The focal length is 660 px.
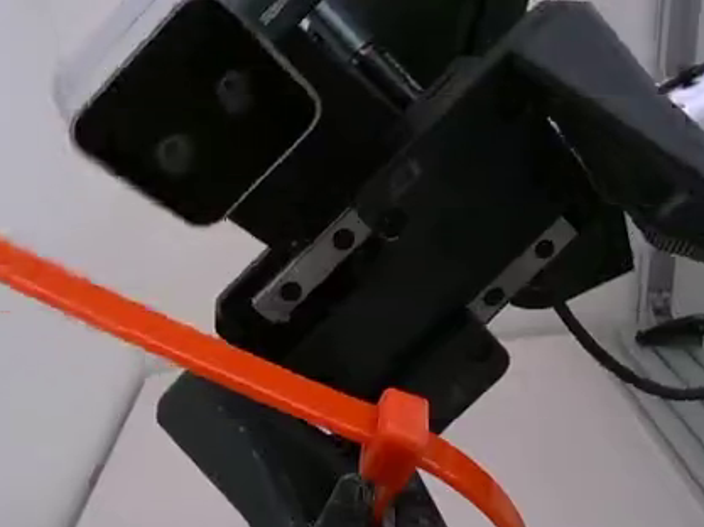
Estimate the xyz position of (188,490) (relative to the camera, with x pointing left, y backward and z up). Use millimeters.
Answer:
(190, -770, -264)

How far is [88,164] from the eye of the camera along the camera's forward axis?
0.924 meters

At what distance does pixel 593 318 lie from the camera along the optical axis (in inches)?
39.38

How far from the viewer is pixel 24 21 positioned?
790 millimetres

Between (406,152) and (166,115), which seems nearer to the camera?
(166,115)

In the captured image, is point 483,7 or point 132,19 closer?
point 132,19

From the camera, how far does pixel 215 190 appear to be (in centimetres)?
13.2

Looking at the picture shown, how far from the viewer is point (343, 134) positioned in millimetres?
163

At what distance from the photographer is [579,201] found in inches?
6.92

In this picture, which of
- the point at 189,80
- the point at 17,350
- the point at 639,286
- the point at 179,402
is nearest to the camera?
the point at 189,80

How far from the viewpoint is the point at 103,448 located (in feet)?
2.843

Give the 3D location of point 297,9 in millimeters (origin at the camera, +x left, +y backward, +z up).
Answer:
(12, -143, 55)

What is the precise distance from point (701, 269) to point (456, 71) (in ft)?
2.977

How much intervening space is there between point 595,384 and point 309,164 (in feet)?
2.678

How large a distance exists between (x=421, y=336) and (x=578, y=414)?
719 millimetres

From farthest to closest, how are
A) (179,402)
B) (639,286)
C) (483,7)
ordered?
(639,286) → (483,7) → (179,402)

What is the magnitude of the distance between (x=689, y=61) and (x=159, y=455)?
859mm

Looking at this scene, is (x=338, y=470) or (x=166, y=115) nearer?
(x=166, y=115)

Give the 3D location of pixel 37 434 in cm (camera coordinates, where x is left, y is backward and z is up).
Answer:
(33.3, -70.8, -18.2)

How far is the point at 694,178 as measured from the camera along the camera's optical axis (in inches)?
4.44

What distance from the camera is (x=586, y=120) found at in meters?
0.133

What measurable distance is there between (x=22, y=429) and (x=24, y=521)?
0.291 feet

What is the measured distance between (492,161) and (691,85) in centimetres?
18.6
